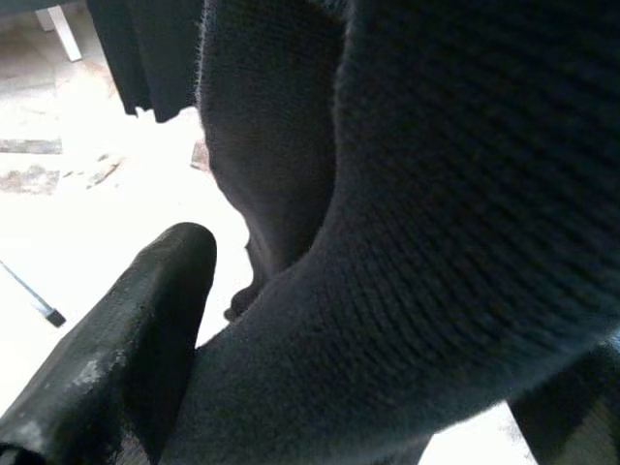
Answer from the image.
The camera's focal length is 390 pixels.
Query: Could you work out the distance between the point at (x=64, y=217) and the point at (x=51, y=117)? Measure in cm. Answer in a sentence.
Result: I get 35.7 centimetres.
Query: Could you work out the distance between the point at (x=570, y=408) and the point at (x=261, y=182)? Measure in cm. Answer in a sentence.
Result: I get 7.3 centimetres.
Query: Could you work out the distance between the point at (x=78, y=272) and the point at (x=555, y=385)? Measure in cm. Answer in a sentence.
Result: I get 88.3 centimetres.
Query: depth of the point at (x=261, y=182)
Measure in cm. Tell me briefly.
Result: 8.9 centimetres from the camera.
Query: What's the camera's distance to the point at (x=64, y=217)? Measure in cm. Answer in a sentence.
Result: It's about 85.9 centimetres away.
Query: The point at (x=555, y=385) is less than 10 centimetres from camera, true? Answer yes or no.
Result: Yes
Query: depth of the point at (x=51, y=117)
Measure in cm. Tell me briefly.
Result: Roughly 103.1 centimetres from the viewpoint.
